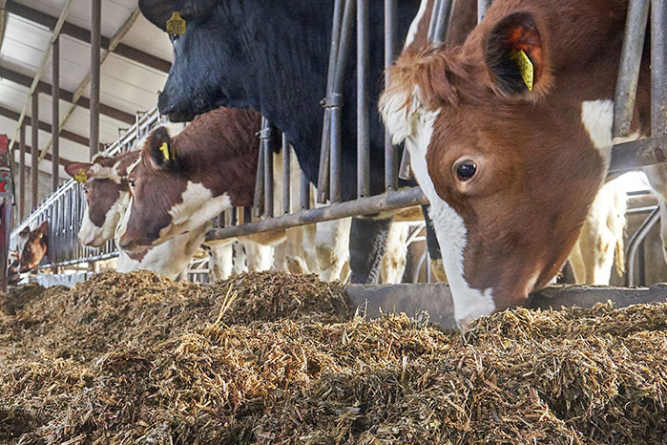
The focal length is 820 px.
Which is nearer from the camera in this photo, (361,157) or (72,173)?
(361,157)

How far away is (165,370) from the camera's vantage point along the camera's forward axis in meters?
1.55

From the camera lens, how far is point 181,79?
4552 mm

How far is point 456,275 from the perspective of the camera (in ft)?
6.75

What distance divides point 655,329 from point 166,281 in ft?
8.79

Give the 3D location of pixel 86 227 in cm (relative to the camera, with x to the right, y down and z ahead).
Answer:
(-230, 5, 758)

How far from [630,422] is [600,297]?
86cm

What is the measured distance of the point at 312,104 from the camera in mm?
4156

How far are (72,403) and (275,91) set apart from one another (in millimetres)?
2902

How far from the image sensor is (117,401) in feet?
4.81

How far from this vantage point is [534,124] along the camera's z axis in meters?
1.94

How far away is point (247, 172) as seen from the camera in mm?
5243

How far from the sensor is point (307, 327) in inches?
82.0

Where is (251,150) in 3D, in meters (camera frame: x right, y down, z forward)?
(-0.53, -0.46, 5.25)

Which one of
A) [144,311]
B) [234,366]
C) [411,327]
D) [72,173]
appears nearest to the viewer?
[234,366]

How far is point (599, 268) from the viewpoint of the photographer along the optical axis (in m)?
3.58

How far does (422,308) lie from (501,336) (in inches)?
38.0

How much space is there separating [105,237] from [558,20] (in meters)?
6.17

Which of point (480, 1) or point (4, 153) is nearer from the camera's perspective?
point (480, 1)

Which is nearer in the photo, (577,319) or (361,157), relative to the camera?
(577,319)

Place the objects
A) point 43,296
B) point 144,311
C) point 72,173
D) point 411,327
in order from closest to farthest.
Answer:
point 411,327, point 144,311, point 43,296, point 72,173

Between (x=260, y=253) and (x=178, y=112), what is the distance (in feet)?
6.47

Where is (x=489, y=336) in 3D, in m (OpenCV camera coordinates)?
(0.31, 0.22, 1.61)
